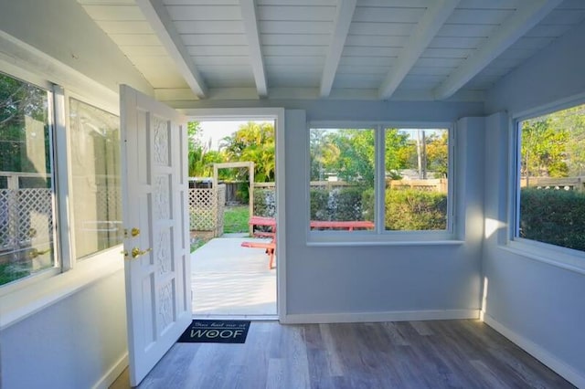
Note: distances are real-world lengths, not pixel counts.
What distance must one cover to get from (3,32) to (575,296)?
3.55 m

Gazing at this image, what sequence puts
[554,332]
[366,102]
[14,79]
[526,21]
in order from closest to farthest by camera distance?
[14,79]
[526,21]
[554,332]
[366,102]

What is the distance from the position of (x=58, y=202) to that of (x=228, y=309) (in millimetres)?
1915

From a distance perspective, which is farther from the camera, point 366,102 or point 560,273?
point 366,102

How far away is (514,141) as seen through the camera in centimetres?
261

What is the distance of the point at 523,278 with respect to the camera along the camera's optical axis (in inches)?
94.8

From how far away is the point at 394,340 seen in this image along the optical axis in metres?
2.51

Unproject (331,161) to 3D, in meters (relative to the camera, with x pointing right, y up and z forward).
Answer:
(0.39, 0.33, 2.94)

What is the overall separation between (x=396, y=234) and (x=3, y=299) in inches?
113

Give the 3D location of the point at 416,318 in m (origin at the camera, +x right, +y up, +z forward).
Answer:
(1.20, -1.20, 2.86)

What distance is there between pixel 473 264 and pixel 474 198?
0.65 m

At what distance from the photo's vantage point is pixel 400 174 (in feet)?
9.71

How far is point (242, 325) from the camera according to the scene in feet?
9.11

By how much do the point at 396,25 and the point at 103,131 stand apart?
223 cm

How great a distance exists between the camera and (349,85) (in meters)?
2.76

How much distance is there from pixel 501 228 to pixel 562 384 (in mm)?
1201

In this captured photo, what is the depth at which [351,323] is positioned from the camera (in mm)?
2814

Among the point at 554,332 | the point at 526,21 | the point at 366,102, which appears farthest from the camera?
the point at 366,102

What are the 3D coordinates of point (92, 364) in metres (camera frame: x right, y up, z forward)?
(-1.24, -1.06, 1.83)

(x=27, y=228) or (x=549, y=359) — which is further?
(x=549, y=359)

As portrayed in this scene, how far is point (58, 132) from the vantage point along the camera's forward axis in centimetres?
176

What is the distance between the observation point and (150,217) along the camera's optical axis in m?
2.12

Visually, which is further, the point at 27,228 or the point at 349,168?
the point at 349,168
